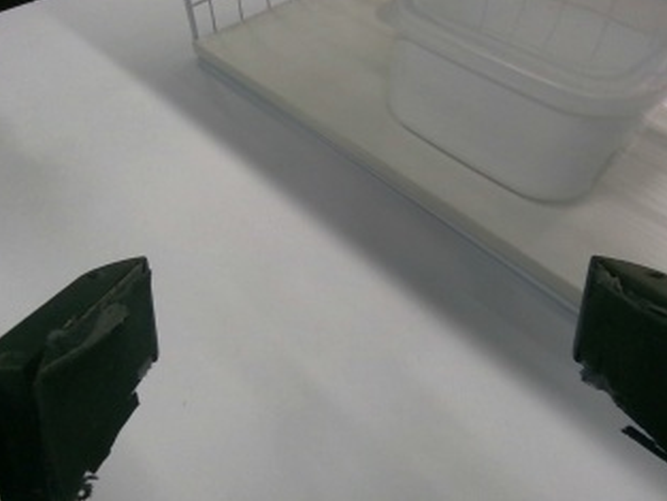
Question: Okay, the surface at (x=382, y=77) versus the surface at (x=359, y=250): which one's closer to the camera?
Answer: surface at (x=359, y=250)

Question: Please report the distance between the lens and the surface at (x=576, y=178). Measure in millimetres.
Answer: 208

Question: please estimate depth for the surface at (x=401, y=461)
Measure in millimetres.
Answer: 167

Question: please estimate depth for the surface at (x=599, y=403)
Measure in millimetres.
Answer: 180

